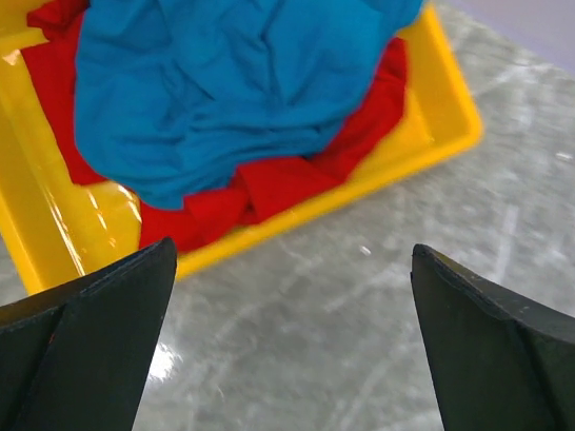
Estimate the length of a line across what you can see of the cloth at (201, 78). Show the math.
Physical size ≈ 22.9 cm
Edges: (77, 78), (372, 78)
Size in pixels = 372 - 77 = 295 px
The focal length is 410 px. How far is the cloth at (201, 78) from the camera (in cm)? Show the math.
Distance from the camera = focal length × physical size / size in pixels = 410 × 22.9 / 295 = 31.8 cm
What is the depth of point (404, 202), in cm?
40.5
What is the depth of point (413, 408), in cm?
39.3
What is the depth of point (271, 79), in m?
0.317
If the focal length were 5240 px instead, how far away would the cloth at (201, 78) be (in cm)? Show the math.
Distance from the camera = focal length × physical size / size in pixels = 5240 × 22.9 / 295 = 406.8 cm
